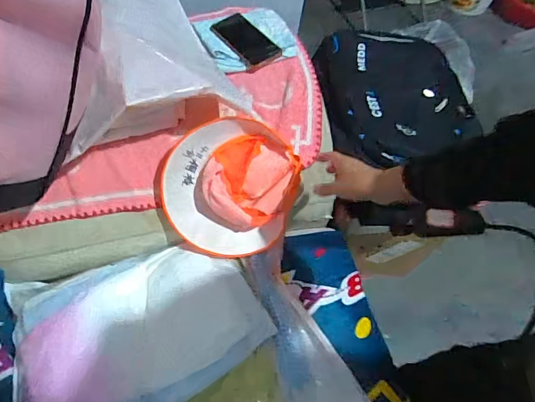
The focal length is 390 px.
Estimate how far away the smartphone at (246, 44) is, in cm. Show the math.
Edge pixels: (224, 17), (268, 63)
Actual span across the view ≈ 13.4 cm
Span in the image = √((268 - 224)² + (63 - 17)²) = 64 px
Depth = focal length · actual span / span in the image = 390 · 13.4 / 64 = 81.7 cm
